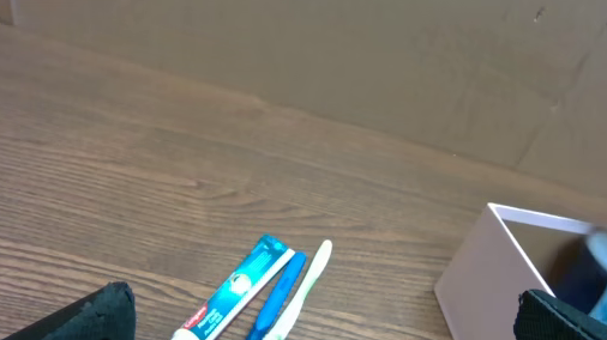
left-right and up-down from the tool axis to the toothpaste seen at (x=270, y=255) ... Left: 5cm, then down: 13cm.
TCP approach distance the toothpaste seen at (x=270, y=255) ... 18cm.
